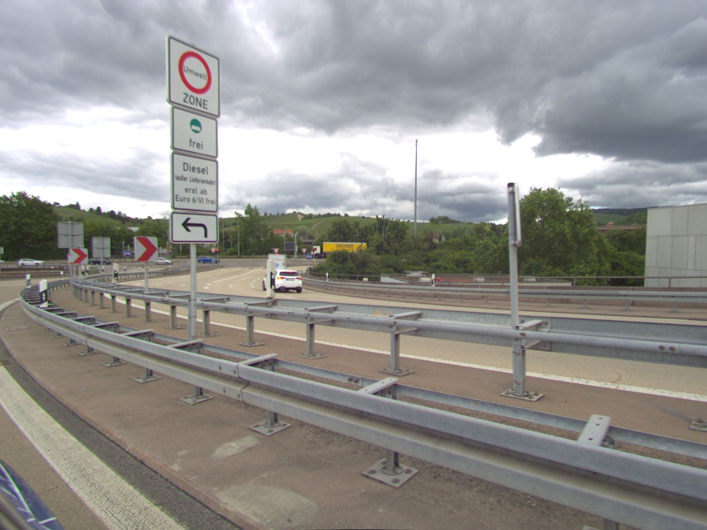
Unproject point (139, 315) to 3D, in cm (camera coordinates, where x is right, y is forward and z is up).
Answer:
(-503, 1044, -116)

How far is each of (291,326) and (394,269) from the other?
69.6 m

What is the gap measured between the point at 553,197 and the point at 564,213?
97.6 inches

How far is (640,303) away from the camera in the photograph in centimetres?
1519

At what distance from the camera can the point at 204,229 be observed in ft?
20.3

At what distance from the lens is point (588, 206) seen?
5806 centimetres

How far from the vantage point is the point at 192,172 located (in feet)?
19.7

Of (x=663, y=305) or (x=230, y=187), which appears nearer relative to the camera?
(x=230, y=187)

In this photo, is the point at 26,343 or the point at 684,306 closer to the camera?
the point at 26,343

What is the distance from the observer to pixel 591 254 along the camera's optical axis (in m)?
58.1

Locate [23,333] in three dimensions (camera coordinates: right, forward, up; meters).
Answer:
(-7.37, 9.95, -1.49)

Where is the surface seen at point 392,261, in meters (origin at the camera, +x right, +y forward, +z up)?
(7.02, 78.92, 0.64)

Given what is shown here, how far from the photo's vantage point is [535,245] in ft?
199

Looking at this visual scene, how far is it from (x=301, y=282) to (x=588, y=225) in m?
47.7

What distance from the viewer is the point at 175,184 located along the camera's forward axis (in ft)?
19.1

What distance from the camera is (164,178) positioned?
5.75 metres

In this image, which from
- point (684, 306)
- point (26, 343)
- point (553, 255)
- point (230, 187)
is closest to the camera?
point (230, 187)

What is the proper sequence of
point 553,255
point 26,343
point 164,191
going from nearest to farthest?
point 164,191 < point 26,343 < point 553,255

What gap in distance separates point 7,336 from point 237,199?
23.5ft

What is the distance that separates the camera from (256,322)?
33.1ft

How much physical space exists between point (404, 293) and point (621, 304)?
36.3ft

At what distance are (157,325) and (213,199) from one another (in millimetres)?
3528

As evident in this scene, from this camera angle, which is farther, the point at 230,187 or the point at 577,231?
the point at 577,231
